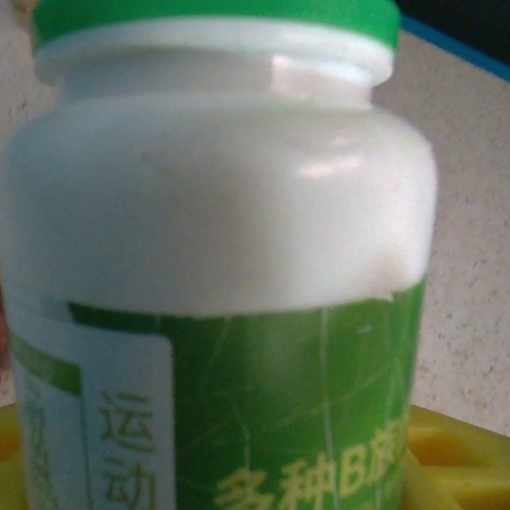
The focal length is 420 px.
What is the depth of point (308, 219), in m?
0.04
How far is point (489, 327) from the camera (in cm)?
26.3
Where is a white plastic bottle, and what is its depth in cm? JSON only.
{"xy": [217, 211], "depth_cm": 4.1}
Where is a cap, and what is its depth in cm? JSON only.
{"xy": [56, 18], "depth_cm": 4.6}
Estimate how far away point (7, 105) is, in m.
0.29
